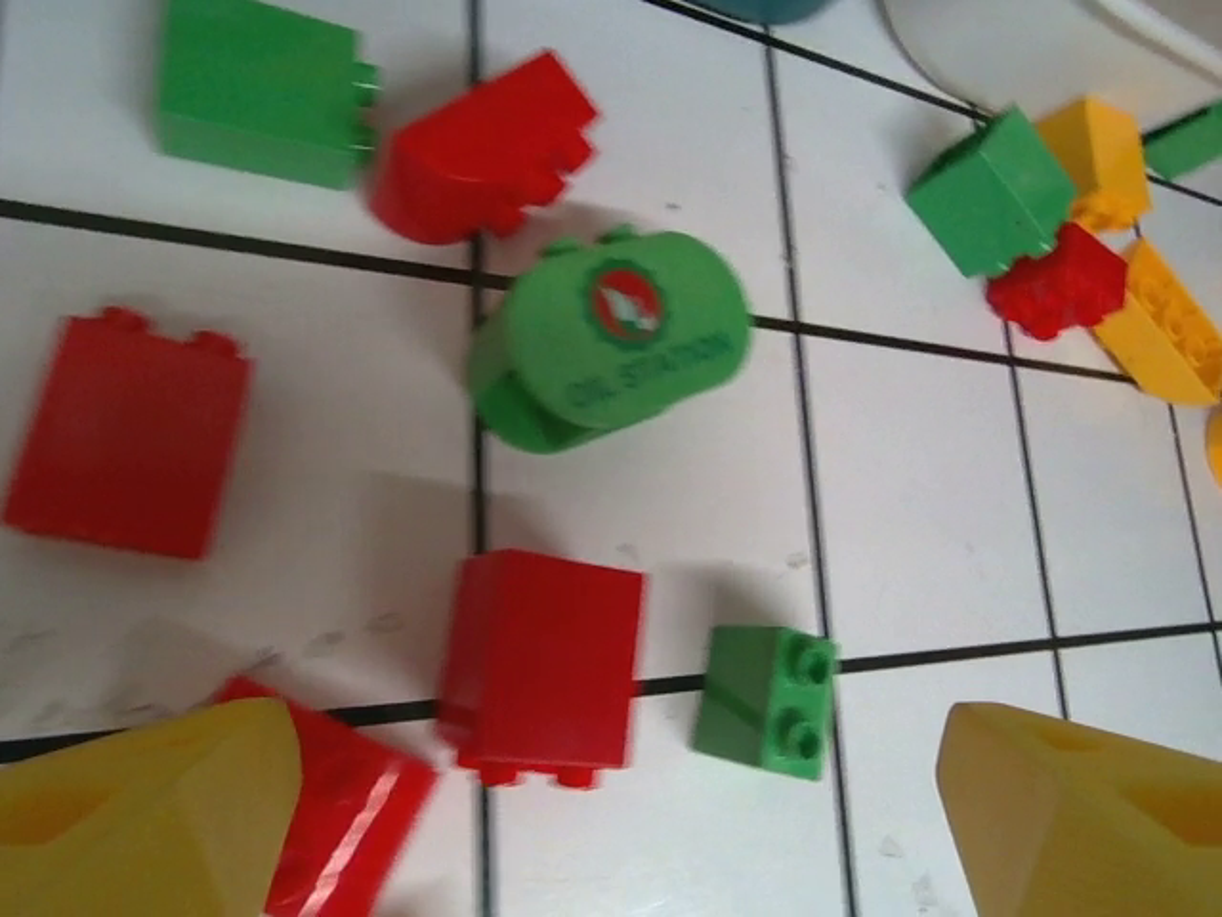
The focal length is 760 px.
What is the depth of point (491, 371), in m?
0.16
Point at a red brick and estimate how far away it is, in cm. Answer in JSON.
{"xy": [541, 663], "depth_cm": 14.2}
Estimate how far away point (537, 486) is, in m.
0.18
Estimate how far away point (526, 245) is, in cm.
19.3
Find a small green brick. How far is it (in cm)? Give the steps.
Pixel: (766, 694)
Edge pixels: (755, 767), (782, 628)
Span in the image = sqrt((782 - 755)^2 + (767 - 628)^2) = 142 px
Actual span ≈ 3.1 cm
Distance from the camera = focal length * actual span / span in the image = 760 * 3.1 / 142 = 16.6 cm
